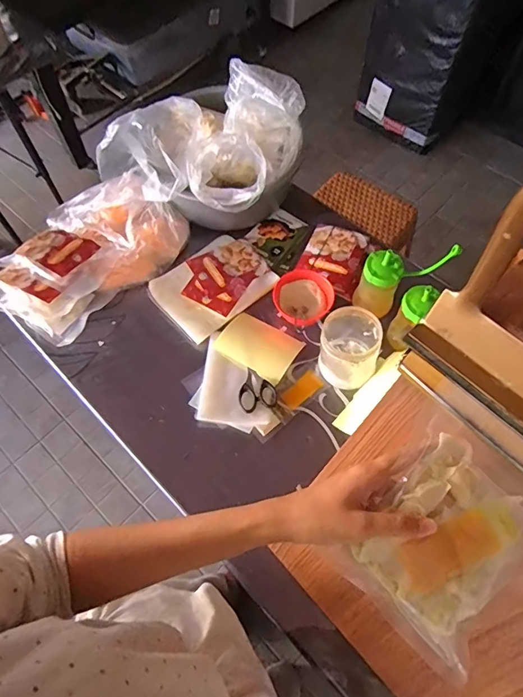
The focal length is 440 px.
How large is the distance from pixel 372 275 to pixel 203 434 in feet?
1.178

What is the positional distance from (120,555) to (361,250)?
2.160 ft

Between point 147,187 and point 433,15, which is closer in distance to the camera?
point 147,187

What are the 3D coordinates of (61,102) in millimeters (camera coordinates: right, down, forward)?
(-792, -971, 1757)

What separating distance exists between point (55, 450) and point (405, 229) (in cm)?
125.9

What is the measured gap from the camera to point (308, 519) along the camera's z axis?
0.334 meters

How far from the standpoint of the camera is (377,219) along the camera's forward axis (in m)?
1.270

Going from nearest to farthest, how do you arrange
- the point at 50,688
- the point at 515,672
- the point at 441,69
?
the point at 50,688
the point at 515,672
the point at 441,69

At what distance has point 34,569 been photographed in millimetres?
324

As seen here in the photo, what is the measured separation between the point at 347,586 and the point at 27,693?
0.411 metres

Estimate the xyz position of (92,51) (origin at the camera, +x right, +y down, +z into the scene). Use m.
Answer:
(-0.758, -1.329, 1.989)

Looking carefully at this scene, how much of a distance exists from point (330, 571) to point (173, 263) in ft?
1.889

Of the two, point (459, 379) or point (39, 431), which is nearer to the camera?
point (459, 379)

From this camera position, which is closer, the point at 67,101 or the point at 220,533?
the point at 220,533

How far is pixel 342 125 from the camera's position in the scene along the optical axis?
2.062m

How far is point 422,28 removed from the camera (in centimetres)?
164.0

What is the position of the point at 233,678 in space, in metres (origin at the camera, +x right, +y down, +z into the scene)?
(-0.025, 0.295, 0.397)

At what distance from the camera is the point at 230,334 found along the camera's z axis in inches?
30.17

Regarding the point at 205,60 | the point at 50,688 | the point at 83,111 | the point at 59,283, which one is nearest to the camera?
the point at 50,688

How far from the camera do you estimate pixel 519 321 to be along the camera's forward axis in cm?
38.1

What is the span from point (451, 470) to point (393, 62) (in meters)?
1.937

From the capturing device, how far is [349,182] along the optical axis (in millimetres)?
1297

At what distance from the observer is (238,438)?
0.686 meters
